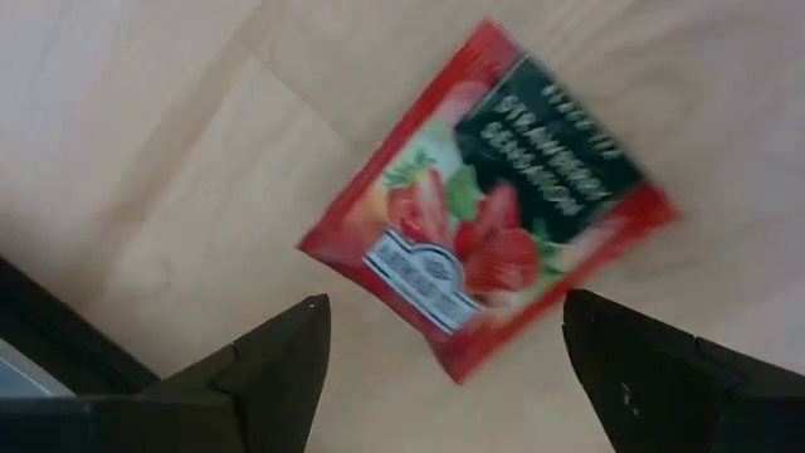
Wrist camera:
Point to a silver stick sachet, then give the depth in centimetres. not in view
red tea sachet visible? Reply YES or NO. YES
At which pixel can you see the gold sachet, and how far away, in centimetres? not visible
